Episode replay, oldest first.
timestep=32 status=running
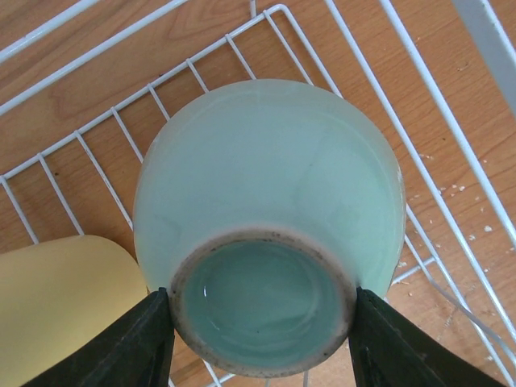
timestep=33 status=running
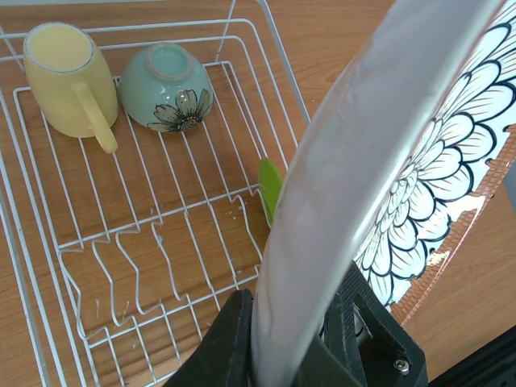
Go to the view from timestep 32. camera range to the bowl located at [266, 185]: 9 cm
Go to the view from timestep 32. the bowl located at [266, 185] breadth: 9 cm
